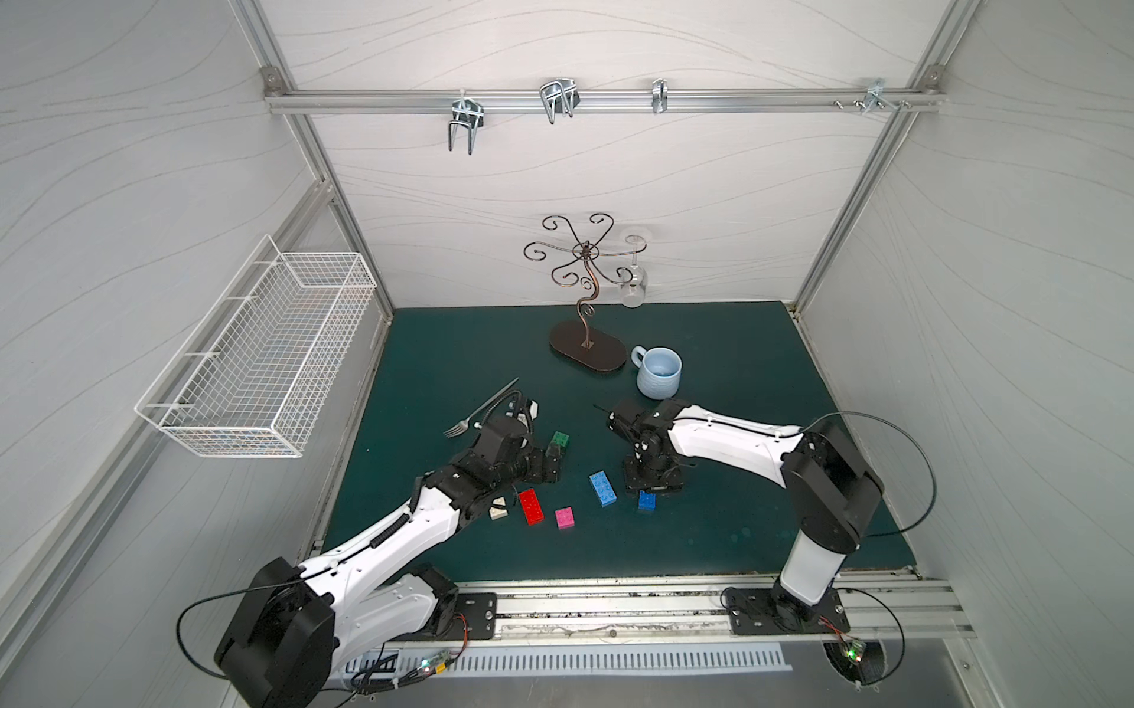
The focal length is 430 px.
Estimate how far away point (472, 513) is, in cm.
59.2
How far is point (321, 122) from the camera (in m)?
0.874
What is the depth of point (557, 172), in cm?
93.9
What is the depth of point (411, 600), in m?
0.594
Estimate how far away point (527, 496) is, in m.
0.872
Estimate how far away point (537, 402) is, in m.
0.796
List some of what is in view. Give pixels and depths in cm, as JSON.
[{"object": "pink square lego brick", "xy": [564, 517], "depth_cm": 85.0}, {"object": "red lego brick", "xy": [534, 514], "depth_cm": 85.1}, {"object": "white vented cable duct", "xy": [399, 662], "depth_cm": 71.4}, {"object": "white wire basket", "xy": [248, 379], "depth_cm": 68.8}, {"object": "bronze scroll cup stand", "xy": [580, 346], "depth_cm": 113.0}, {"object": "aluminium cross rail", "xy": [538, 100], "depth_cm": 68.5}]
